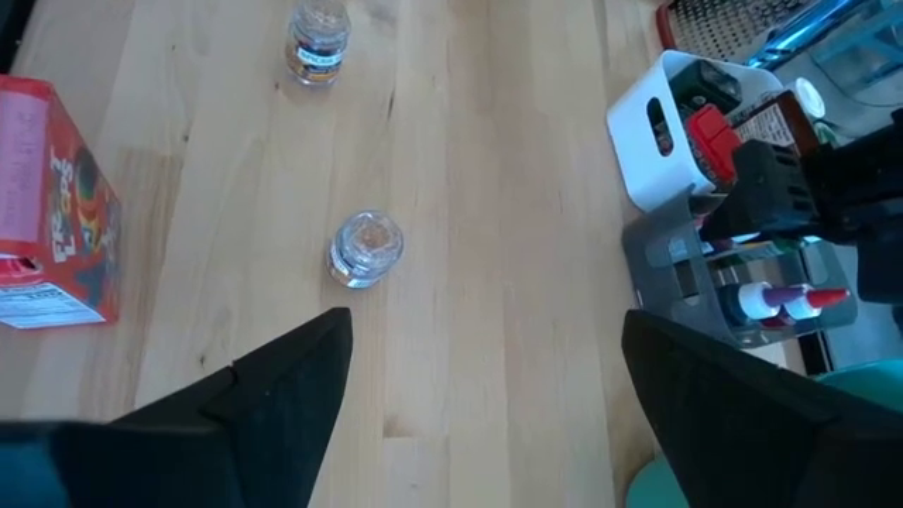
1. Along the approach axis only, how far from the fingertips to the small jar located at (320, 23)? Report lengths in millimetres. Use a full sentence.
Moving straight along its axis, the tool tip reaches the level of the small jar located at (320, 23) after 240 millimetres.
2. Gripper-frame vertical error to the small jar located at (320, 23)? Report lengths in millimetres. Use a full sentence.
The up/down offset of the small jar located at (320, 23) from the tool axis, in the gripper's frame, is 91 millimetres up.
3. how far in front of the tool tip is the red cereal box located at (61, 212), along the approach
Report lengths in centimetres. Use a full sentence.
In the gripper's forward direction, the gap from the tips to the red cereal box located at (61, 212) measures 7.6 centimetres.
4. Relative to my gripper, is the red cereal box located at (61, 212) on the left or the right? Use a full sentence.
Relative to the gripper, the red cereal box located at (61, 212) is on the left.
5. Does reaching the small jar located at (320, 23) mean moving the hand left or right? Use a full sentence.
To bring the tool in line with the small jar located at (320, 23), nudge it left.
